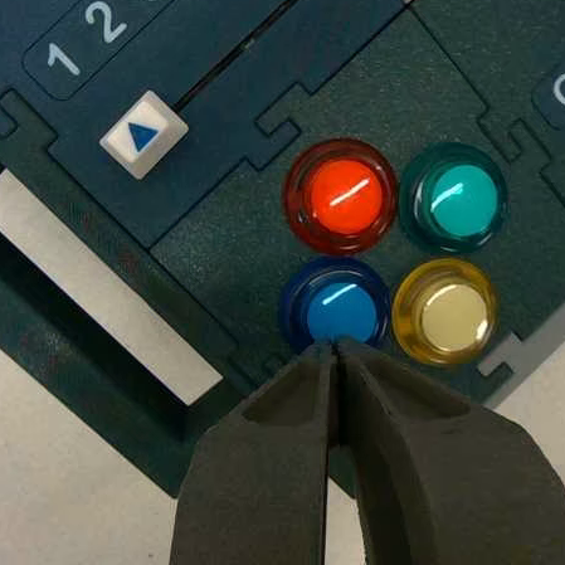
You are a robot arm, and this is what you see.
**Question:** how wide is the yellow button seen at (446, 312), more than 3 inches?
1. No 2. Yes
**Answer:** 1

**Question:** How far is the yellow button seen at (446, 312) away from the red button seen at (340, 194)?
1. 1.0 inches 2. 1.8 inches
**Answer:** 2

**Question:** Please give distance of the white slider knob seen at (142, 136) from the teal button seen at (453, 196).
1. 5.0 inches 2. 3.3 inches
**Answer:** 2

